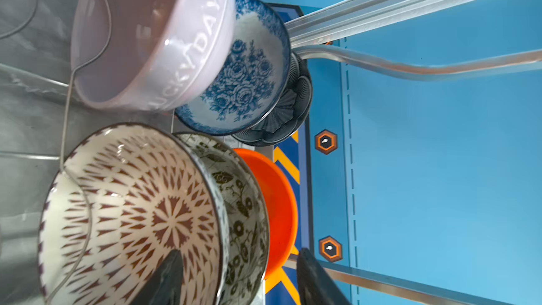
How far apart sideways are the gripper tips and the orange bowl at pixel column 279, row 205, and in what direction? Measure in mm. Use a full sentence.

Lining my fingers up with the orange bowl at pixel column 279, row 205 takes a sideways move of 34 millimeters right.

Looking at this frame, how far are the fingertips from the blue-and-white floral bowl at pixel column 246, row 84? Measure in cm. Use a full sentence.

The distance separating the blue-and-white floral bowl at pixel column 246, row 84 from the fingertips is 17.1 centimeters.

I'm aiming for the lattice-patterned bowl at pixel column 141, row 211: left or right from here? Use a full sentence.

To bring the tool in line with the lattice-patterned bowl at pixel column 141, row 211, nudge it left.

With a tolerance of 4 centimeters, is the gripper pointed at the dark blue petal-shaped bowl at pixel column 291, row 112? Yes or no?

No.

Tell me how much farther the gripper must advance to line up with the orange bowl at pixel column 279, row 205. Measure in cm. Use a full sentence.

Looking down the gripper's axis, the fingertips are behind the orange bowl at pixel column 279, row 205 by 8.8 centimeters.

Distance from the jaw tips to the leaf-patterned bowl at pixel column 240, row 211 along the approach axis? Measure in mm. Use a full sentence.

Along the tool axis, the leaf-patterned bowl at pixel column 240, row 211 sits beyond the tool tip by 65 millimeters.

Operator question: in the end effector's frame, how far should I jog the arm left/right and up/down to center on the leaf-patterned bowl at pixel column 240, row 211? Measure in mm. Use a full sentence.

To center the leaf-patterned bowl at pixel column 240, row 211 on the tool axis, the gripper moves 2 millimeters left and 35 millimeters down.

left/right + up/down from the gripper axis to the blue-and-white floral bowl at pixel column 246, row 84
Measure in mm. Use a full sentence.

The in-plane displacement from the gripper axis to the blue-and-white floral bowl at pixel column 246, row 84 amounts to 4 millimeters right and 36 millimeters up.

